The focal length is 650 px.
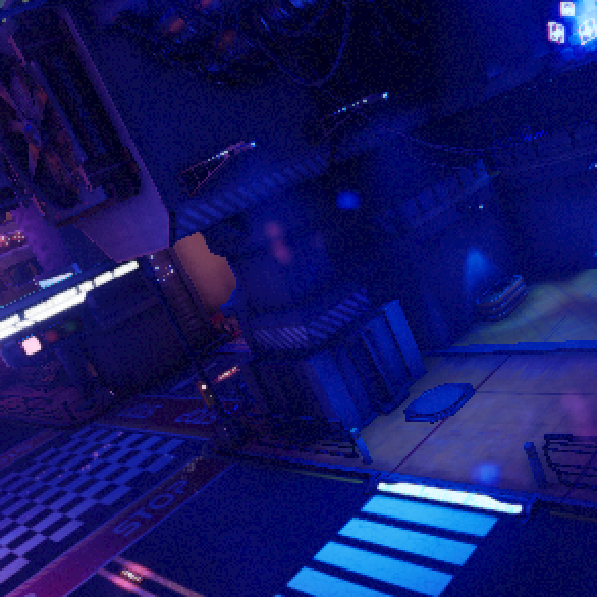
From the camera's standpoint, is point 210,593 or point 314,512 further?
point 314,512

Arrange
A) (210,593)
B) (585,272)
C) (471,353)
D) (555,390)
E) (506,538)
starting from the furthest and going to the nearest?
(585,272), (471,353), (555,390), (210,593), (506,538)

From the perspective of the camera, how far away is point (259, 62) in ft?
53.4

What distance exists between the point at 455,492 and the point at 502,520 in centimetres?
157

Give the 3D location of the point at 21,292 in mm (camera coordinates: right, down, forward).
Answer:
(-21254, -361, 56142)

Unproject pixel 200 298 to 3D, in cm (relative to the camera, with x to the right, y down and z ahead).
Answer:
(-541, 6, 3994)

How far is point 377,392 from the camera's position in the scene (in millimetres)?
20012

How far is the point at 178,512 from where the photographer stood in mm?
20233

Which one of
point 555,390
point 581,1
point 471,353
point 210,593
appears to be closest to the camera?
point 210,593

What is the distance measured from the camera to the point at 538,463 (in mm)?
12771

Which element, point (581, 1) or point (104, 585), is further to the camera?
point (581, 1)

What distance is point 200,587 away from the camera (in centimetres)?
1582

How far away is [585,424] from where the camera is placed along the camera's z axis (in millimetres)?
14312

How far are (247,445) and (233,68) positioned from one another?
11957 millimetres

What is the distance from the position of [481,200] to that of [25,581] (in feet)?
63.4

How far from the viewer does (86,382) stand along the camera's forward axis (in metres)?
38.5

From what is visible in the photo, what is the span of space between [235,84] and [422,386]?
10.4 metres

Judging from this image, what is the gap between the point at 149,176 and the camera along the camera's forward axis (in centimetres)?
1600

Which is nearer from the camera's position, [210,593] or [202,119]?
[210,593]

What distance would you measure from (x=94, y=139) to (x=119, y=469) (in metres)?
14.5

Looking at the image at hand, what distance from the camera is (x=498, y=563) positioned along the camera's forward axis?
38.7 ft

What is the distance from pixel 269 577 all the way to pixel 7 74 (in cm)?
1366

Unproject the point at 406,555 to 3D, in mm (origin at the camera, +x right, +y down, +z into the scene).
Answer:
(2315, 5398, 13330)
